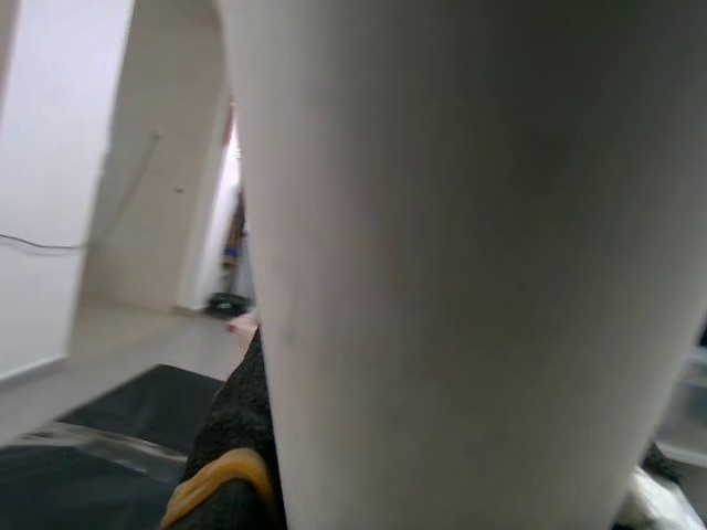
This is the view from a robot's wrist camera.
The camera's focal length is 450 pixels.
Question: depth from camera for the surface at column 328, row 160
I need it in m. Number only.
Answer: 0.046

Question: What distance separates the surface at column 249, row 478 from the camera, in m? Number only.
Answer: 0.062

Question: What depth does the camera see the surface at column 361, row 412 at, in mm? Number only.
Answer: 54

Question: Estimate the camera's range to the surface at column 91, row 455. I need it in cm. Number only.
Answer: 42.5

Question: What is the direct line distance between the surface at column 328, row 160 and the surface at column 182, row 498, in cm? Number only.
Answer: 4.8

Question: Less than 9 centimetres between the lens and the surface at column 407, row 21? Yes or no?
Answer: Yes

